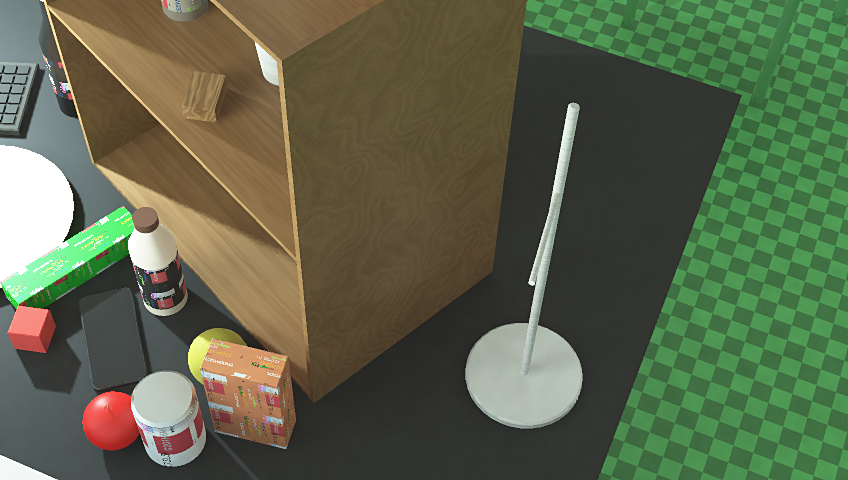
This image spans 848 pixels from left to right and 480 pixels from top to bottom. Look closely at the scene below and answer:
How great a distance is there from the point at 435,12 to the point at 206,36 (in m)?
0.41

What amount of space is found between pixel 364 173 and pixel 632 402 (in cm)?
139.1

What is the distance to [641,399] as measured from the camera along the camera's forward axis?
2529 mm

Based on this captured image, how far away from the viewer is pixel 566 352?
1596 mm

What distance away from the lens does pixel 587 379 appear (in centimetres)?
159.1

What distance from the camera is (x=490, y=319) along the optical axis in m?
1.64

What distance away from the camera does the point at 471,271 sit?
1632 mm

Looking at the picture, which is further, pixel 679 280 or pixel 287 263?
pixel 679 280

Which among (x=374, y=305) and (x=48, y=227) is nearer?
(x=374, y=305)

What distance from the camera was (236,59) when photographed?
4.825 ft

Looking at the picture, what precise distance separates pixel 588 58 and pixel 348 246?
0.70m

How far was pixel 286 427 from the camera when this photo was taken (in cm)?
149.6

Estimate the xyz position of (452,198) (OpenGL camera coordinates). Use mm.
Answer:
(33, 48, -1455)

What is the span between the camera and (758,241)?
2763 mm

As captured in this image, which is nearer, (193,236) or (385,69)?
(385,69)

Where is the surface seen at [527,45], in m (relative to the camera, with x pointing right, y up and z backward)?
(0.158, 0.297, -1.924)

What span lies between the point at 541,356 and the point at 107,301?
1.847 ft
